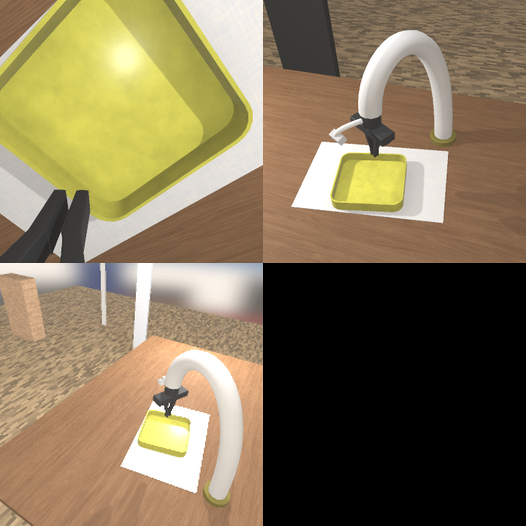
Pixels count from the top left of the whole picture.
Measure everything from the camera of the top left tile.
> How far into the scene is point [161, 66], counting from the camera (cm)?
21cm
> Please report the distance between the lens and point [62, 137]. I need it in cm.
24cm
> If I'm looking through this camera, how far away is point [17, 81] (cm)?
21cm
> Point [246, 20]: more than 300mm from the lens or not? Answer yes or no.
No
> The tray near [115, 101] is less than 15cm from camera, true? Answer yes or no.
No
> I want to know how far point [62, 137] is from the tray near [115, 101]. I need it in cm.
8cm
